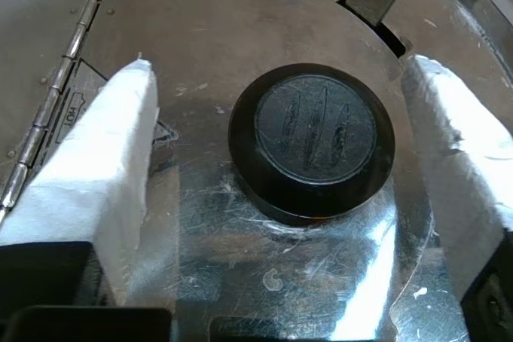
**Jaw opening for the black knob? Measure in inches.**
~1.7 inches

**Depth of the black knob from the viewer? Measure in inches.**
~4.7 inches

